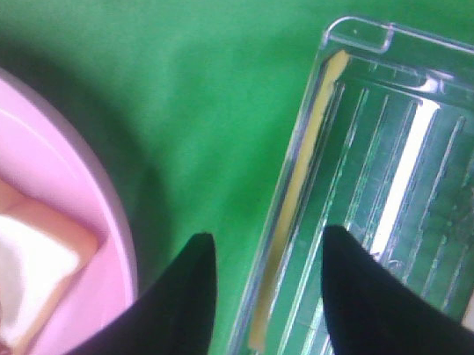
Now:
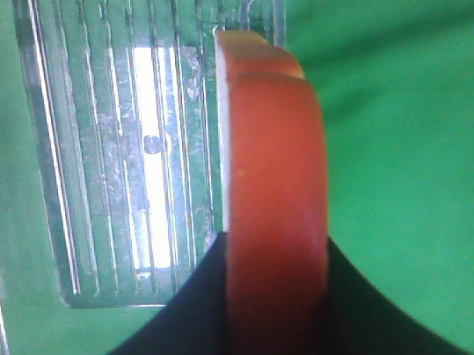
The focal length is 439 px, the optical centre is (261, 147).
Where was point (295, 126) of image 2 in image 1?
out of view
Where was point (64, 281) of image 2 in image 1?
out of view
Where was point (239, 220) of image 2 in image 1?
moved
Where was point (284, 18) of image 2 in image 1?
out of view
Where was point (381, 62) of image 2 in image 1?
out of view
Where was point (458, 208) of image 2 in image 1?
out of view
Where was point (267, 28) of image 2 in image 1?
out of view
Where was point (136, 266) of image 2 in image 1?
out of view
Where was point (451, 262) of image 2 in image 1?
out of view
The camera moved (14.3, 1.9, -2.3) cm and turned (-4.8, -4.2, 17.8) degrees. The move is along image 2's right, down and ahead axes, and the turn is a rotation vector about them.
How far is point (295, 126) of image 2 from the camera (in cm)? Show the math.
In image 1: out of view, so can't triangulate
Depth ≈ 8.2 cm
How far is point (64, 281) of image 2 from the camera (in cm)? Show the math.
In image 1: out of view, so can't triangulate
Depth ≈ 24.7 cm
